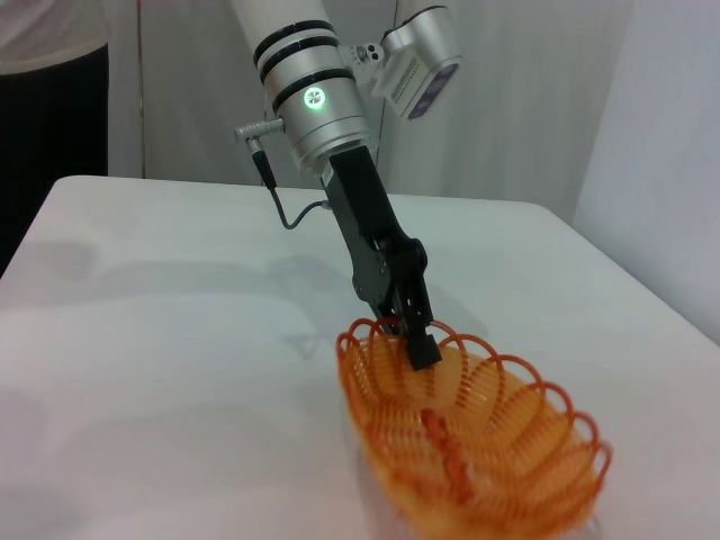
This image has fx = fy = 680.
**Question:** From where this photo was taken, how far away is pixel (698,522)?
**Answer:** 42.1 centimetres

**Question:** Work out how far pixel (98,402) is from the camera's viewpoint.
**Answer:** 43.0 centimetres

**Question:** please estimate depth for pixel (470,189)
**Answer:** 126.9 centimetres

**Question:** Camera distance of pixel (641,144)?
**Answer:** 78.9 centimetres

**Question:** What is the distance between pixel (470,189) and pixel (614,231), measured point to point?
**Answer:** 46.0 centimetres

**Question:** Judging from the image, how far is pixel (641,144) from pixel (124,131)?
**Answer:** 123.1 centimetres

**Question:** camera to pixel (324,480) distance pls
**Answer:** 40.0 centimetres

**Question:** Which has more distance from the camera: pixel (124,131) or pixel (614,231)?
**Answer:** Pixel (124,131)

